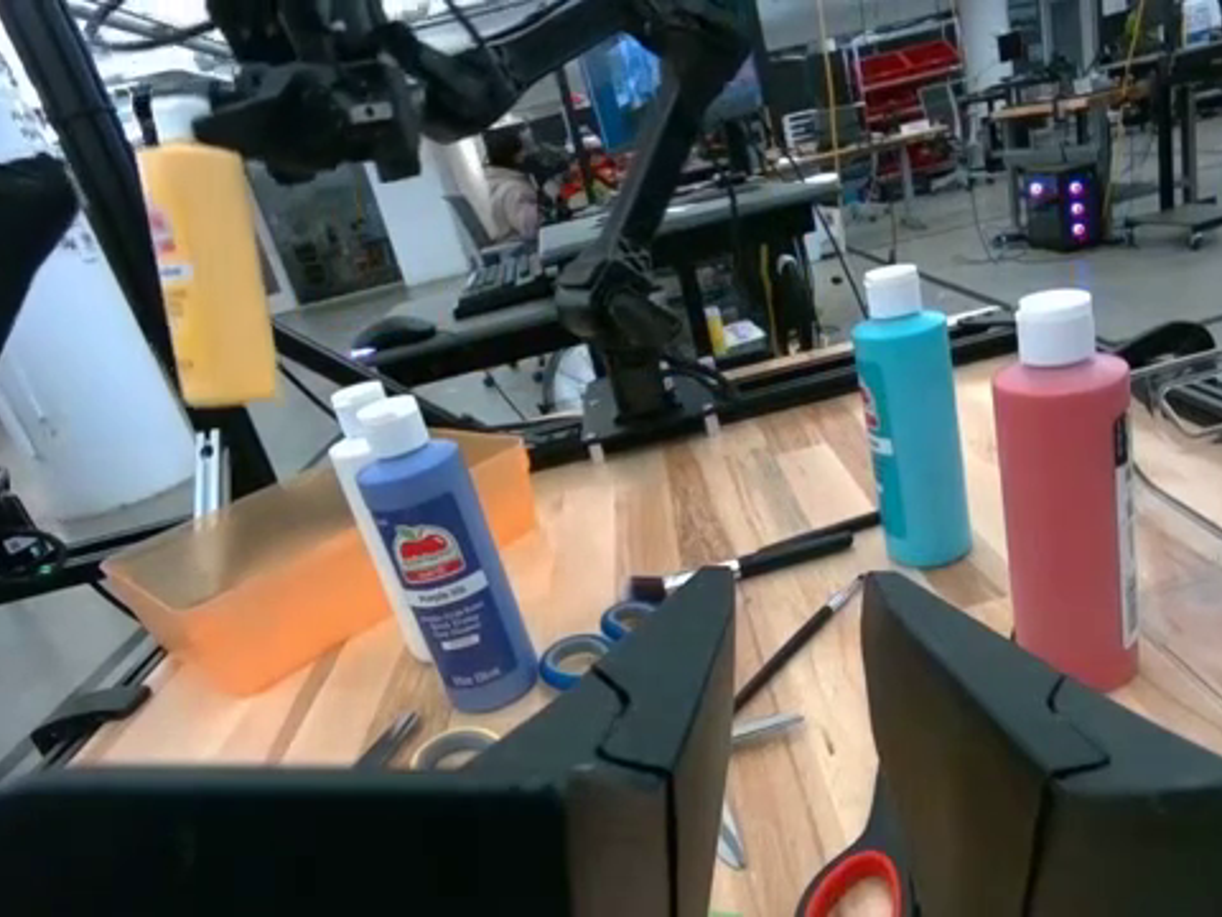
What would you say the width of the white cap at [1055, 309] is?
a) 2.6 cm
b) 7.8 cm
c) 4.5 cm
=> a) 2.6 cm
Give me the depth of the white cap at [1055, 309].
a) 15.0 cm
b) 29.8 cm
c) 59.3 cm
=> b) 29.8 cm
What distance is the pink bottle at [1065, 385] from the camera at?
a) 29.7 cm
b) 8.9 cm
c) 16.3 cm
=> a) 29.7 cm
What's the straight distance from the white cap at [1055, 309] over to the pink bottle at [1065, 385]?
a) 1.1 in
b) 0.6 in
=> a) 1.1 in
